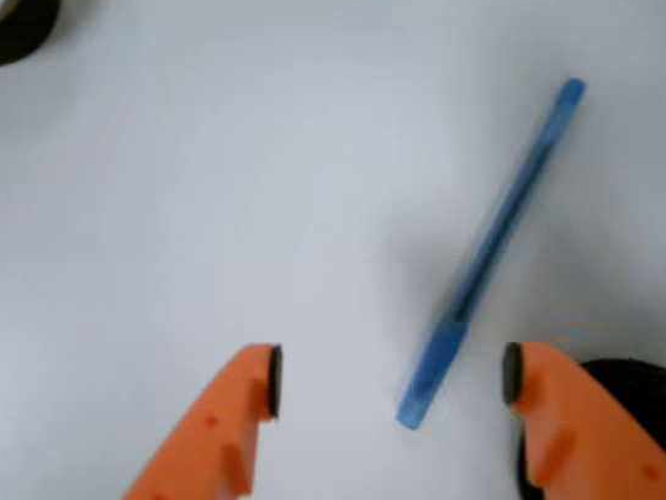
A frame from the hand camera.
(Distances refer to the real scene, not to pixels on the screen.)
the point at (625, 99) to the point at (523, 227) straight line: 71 millimeters
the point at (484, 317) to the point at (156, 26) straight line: 150 millimeters
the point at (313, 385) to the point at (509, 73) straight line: 136 millimeters
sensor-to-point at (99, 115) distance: 131 millimeters
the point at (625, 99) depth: 171 millimeters
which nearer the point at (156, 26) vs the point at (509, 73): the point at (156, 26)
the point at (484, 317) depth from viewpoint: 156 millimeters
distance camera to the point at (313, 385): 141 millimeters
